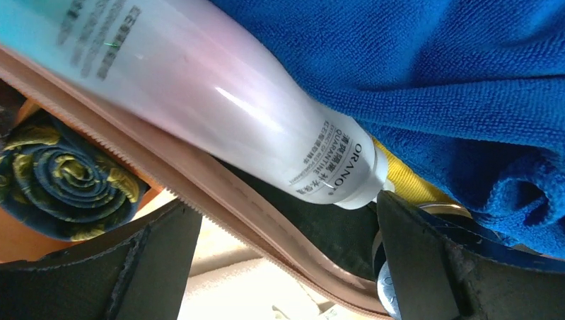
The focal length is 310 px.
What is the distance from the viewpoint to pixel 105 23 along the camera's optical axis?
0.272 feet

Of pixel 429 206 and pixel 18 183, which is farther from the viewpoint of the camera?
pixel 18 183

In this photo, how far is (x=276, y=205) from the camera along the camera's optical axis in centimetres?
14.9

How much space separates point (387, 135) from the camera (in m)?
0.12

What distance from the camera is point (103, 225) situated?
0.21m

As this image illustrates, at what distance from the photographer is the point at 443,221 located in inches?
3.90

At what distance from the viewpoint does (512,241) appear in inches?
4.76

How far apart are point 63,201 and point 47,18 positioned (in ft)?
0.60

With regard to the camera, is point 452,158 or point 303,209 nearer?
point 452,158

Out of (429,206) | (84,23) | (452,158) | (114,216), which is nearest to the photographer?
(84,23)

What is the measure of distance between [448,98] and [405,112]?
0.042ft

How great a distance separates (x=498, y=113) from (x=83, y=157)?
202 millimetres

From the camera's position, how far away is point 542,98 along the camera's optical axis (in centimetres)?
8.6

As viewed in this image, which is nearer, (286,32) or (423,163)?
(286,32)

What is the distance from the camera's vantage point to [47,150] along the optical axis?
198 mm

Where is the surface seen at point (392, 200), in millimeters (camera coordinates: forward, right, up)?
(128, 47, -17)

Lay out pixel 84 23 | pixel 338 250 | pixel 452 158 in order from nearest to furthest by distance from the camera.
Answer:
pixel 84 23 → pixel 452 158 → pixel 338 250

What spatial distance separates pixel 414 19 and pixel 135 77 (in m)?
0.09

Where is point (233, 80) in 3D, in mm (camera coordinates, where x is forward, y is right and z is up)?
(97, -16, 25)

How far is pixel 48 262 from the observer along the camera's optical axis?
0.216ft

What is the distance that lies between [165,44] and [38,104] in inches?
5.34

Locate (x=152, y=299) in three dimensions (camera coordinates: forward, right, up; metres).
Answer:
(0.096, -0.041, -0.044)

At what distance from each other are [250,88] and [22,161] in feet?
0.61
